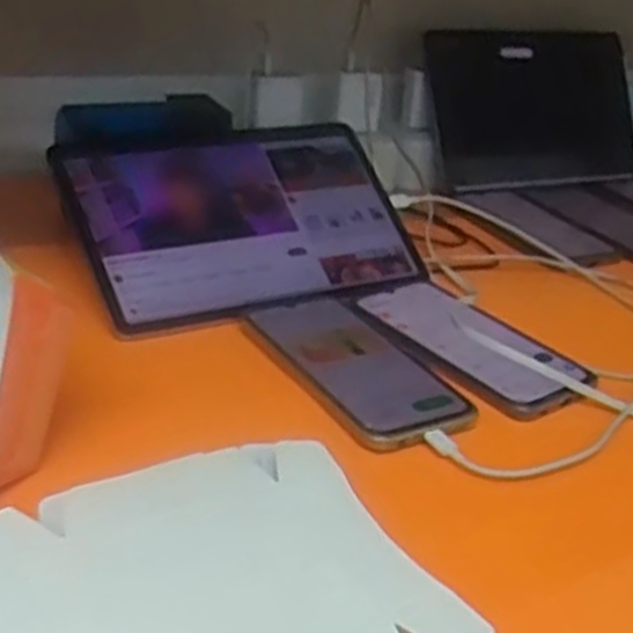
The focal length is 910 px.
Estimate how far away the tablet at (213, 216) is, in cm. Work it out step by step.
Opposite edges: (81, 242), (383, 189)
True size across the line of sight ≈ 22.8 cm
Size in pixels = √((383 - 81)² + (242 - 189)²) = 307 px
Depth = focal length × true size / size in pixels = 910 × 22.8 / 307 = 67.6 cm
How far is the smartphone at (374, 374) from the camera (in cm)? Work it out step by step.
Opposite edges: (247, 314), (474, 418)
True size across the line of sight ≈ 16.1 cm
Size in pixels = √((474 - 247)² + (418 - 314)²) = 250 px
Depth = focal length × true size / size in pixels = 910 × 16.1 / 250 = 58.6 cm
